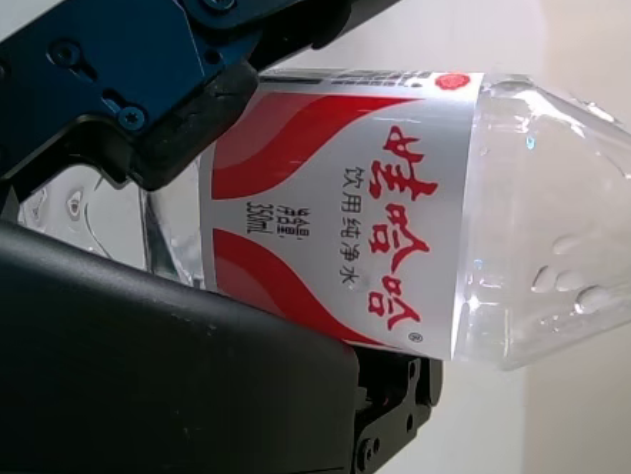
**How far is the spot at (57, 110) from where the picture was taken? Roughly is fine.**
Around 7 centimetres

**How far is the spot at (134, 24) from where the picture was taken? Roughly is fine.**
Around 8 centimetres

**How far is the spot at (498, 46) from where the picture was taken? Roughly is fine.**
Around 63 centimetres

